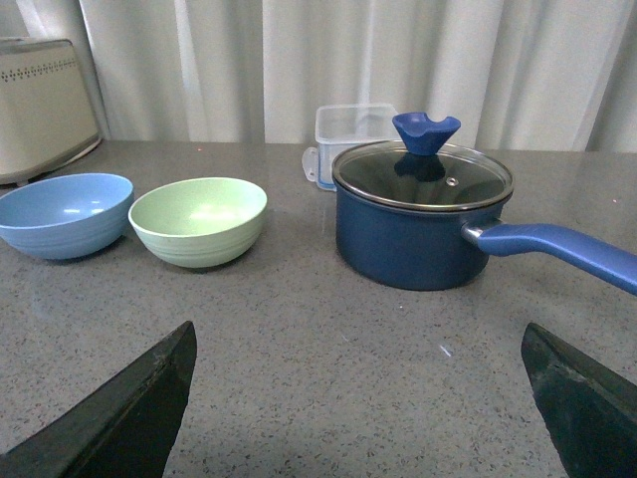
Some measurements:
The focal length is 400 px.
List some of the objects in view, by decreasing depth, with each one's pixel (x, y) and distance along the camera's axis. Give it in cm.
clear plastic container: [338, 127], 71.5 cm
beige toaster: [48, 119], 59.8 cm
light blue bowl: [75, 215], 45.4 cm
light green bowl: [209, 221], 44.7 cm
blue pot with lid: [421, 211], 31.1 cm

